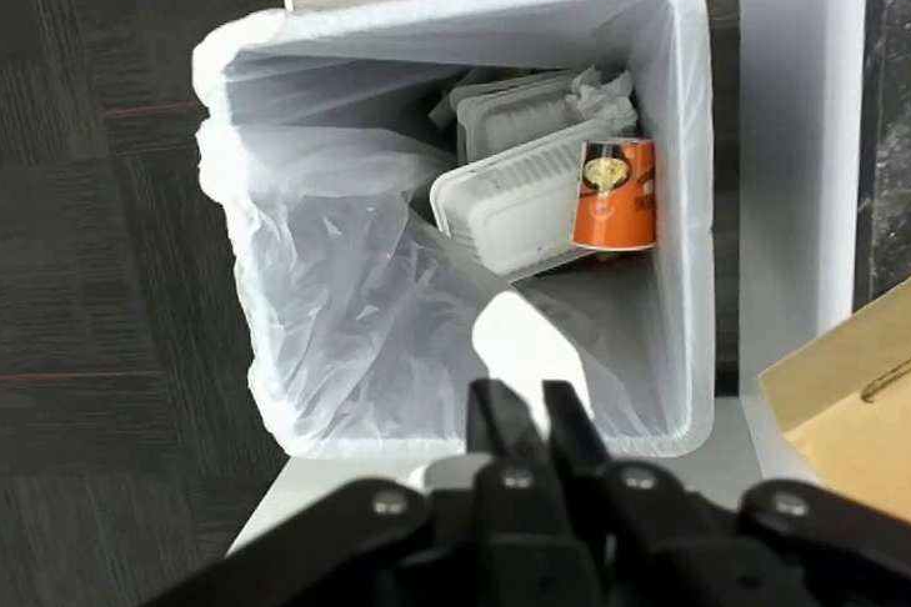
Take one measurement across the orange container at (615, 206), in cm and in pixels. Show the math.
Physical span ≈ 11.7 cm
Opposite edges: (614, 140), (614, 251)
Apparent span = 251 - 140 = 111 px
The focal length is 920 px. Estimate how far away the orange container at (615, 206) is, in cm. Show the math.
Distance from the camera = focal length × physical span / apparent span = 920 × 11.7 / 111 = 97.0 cm
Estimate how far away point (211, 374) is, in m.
1.742
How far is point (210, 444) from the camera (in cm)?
180.7
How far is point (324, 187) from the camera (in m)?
0.853
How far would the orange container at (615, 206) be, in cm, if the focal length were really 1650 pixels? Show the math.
Distance from the camera = focal length × physical span / apparent span = 1650 × 11.7 / 111 = 173.9 cm
